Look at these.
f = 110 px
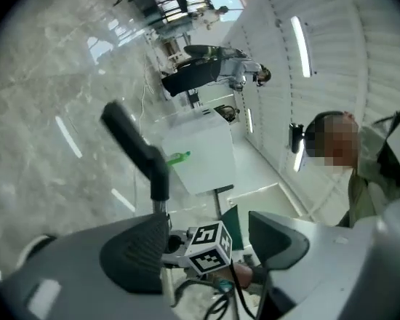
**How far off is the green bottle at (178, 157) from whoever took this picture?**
0.735 m.

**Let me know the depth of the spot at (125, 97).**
0.559 m.

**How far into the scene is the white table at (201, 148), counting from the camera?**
0.867 m.

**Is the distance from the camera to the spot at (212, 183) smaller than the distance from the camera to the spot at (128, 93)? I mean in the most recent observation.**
No.

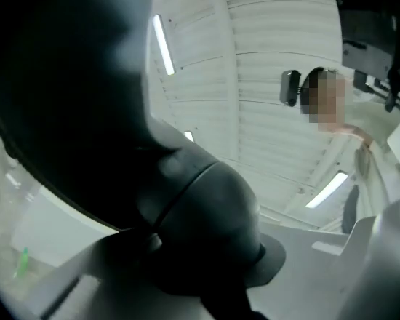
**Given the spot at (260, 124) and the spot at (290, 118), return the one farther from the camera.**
The spot at (260, 124).

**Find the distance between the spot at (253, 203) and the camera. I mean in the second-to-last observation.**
3.338 m.

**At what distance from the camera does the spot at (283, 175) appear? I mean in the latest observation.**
1.914 m.

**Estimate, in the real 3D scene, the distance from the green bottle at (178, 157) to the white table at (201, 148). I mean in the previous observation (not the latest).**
0.220 m.

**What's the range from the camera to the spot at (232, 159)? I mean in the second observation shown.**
2.461 m.

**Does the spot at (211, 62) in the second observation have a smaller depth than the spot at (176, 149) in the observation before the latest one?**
No.

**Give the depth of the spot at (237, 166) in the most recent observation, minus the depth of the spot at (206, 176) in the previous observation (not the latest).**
1.592 m.

